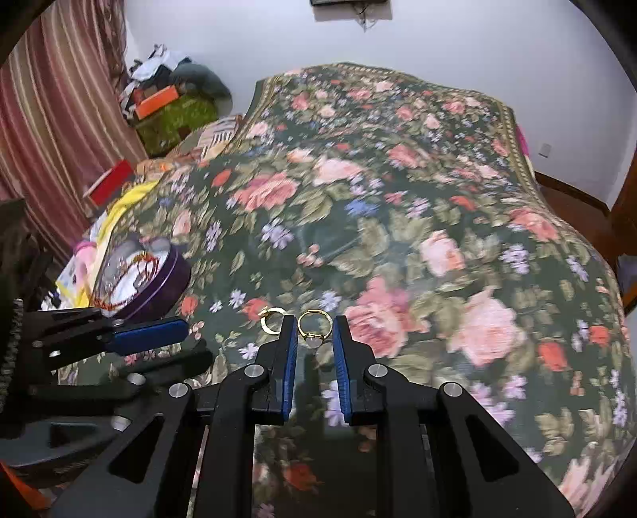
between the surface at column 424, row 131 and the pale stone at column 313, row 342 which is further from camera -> the surface at column 424, row 131
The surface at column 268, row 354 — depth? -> 9.1 centimetres
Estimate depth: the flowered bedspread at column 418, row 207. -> 17.9 centimetres
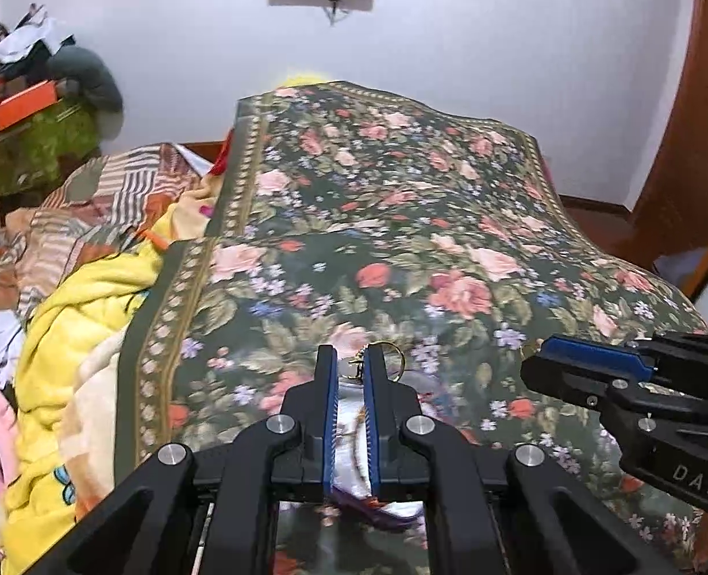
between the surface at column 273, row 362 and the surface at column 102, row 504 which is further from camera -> the surface at column 273, row 362
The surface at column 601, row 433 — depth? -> 22.5 centimetres
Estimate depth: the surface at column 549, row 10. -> 104.5 centimetres
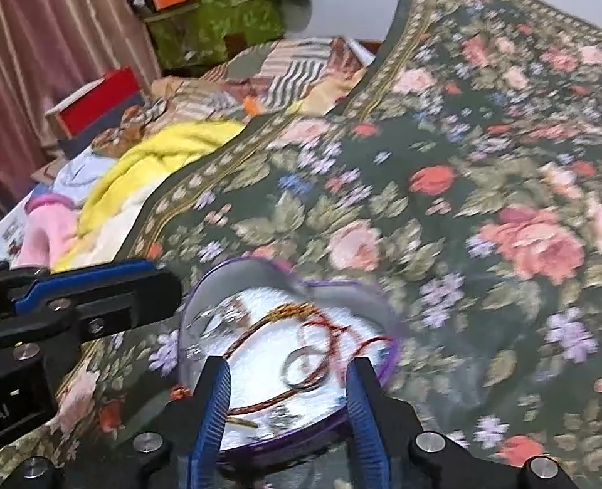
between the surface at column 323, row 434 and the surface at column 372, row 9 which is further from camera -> the surface at column 372, row 9
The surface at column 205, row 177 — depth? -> 31.4 centimetres
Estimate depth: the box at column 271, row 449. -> 13.3 centimetres
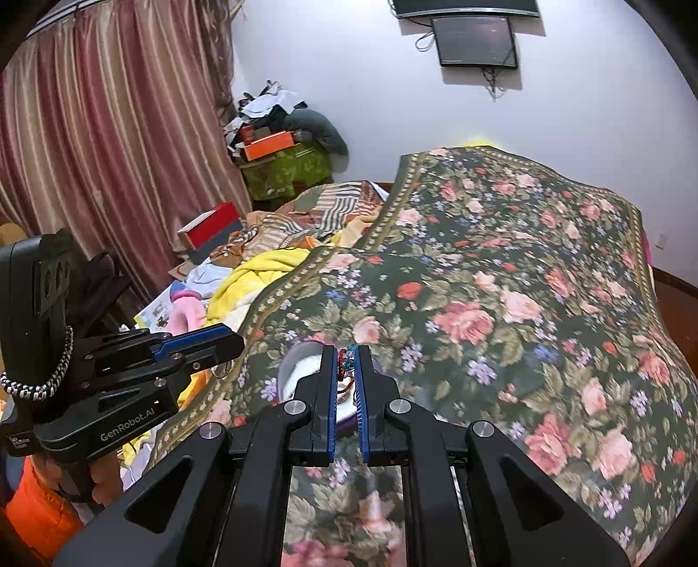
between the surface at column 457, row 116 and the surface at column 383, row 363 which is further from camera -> the surface at column 457, row 116
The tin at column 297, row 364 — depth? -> 26.0 centimetres
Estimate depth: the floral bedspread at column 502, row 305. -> 26.1 centimetres
